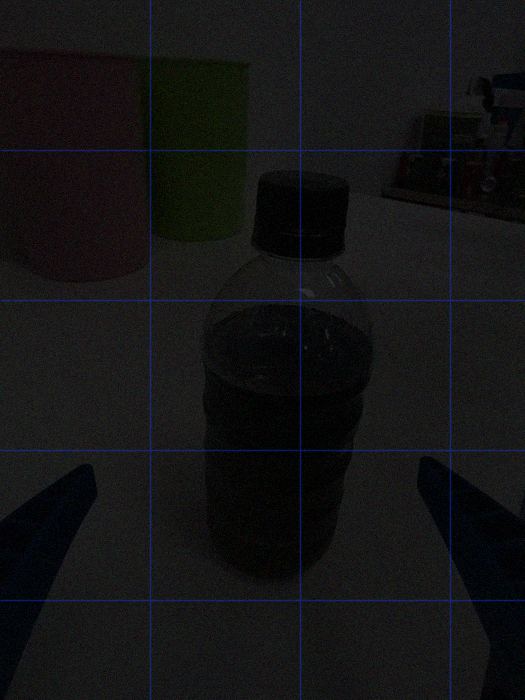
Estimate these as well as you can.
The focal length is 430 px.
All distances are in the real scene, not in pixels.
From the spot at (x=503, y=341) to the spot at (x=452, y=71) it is 172.3cm.
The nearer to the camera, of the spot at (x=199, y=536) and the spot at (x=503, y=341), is the spot at (x=199, y=536).
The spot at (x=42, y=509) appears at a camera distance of 12.4cm.
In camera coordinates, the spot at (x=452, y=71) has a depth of 165.6cm.
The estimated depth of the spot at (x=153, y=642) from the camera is 18.6cm.
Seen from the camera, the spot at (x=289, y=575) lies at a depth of 21.1cm.
